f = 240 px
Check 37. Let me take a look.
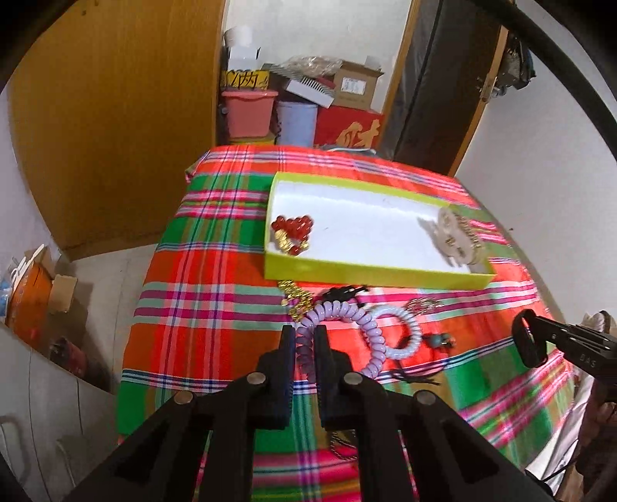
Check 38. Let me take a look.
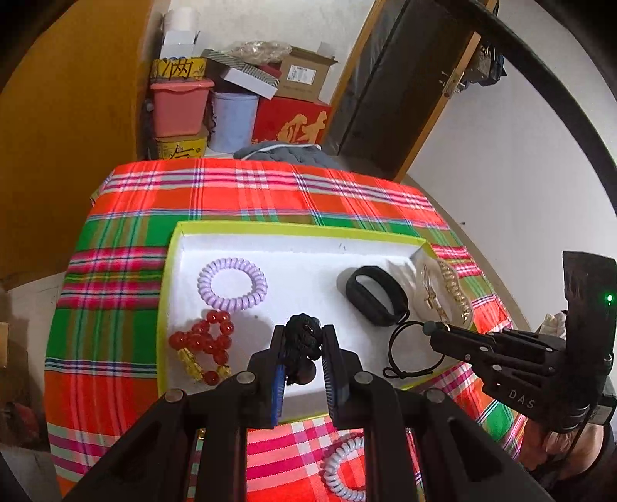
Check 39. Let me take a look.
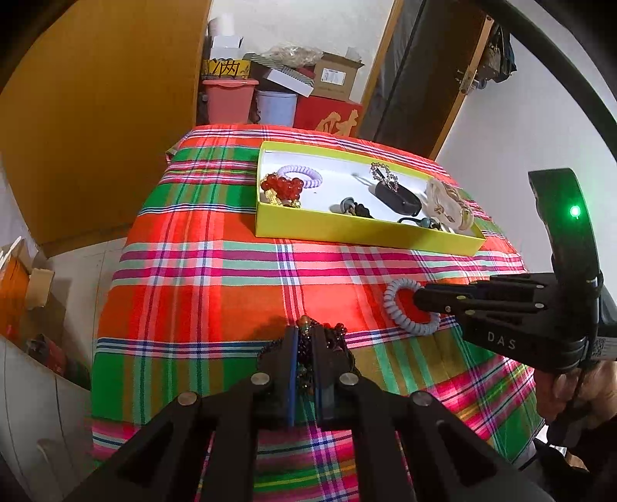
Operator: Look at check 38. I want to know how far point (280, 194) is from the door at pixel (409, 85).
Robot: 1.972 m.
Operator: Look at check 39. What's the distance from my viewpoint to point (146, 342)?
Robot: 0.119 m.
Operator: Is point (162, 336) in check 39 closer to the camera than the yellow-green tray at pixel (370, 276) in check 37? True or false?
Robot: True.
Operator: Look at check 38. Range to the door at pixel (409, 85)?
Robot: 1.360 m.
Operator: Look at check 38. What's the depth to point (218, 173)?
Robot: 0.277 m.
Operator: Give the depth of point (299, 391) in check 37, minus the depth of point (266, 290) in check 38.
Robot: -0.034 m.
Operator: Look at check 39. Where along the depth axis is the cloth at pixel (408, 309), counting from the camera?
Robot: 0.183 m.
